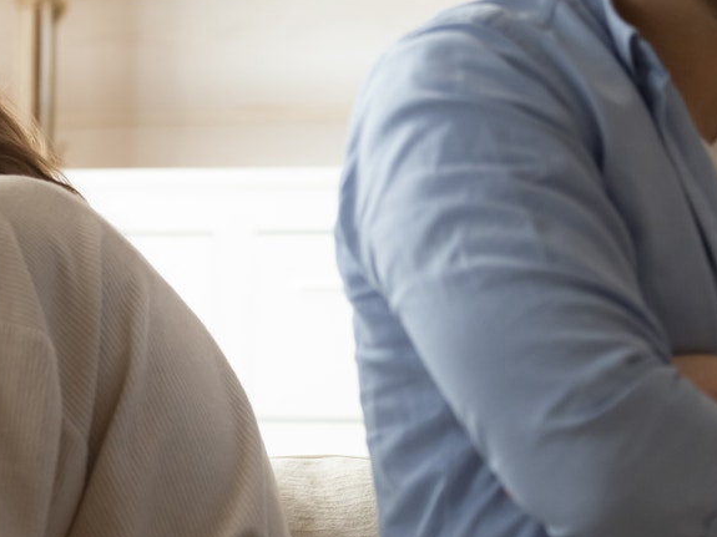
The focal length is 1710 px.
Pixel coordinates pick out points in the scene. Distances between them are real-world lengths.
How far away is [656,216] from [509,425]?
0.63 feet

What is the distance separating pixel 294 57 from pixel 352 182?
2196 mm

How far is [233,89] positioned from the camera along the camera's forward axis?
3340 millimetres

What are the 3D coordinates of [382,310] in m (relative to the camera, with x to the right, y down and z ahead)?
(0.02, 0.03, 1.14)

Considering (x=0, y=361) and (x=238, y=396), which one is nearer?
(x=0, y=361)

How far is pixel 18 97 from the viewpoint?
3279 mm

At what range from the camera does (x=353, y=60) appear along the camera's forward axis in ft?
10.8

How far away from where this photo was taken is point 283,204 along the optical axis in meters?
2.70

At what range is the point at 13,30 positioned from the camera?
3.46 m

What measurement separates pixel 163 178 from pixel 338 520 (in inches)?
50.5

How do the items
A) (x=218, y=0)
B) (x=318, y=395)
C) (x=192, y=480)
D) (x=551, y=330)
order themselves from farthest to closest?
1. (x=218, y=0)
2. (x=318, y=395)
3. (x=192, y=480)
4. (x=551, y=330)

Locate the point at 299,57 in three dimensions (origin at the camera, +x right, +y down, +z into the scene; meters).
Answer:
(-0.11, -0.41, 3.30)

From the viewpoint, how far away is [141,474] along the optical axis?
46.4 inches

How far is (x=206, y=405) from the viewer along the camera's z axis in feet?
4.09

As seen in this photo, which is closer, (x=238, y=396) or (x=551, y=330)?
(x=551, y=330)

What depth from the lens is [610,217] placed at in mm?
1075

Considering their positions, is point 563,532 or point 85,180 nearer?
point 563,532

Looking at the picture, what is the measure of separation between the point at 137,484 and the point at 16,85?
7.49ft

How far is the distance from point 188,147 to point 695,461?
8.03 feet

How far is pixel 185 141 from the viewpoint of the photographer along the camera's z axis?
337 cm

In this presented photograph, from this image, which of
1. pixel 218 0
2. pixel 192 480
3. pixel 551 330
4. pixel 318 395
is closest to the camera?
pixel 551 330

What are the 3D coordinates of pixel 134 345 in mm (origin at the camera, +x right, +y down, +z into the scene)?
(-157, 54, 1196)

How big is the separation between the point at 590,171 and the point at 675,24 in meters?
0.21
